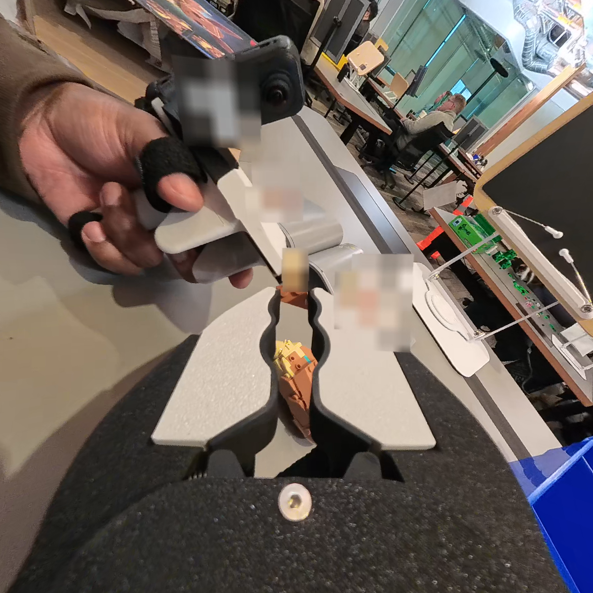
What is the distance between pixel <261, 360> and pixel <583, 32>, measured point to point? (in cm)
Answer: 688.5 cm
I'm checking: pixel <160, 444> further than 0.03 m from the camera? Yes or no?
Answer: yes
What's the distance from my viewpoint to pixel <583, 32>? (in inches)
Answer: Close to 163.4 in.
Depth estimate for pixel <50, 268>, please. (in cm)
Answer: Roughly 18.9 cm.
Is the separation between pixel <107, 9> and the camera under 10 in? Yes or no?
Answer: no
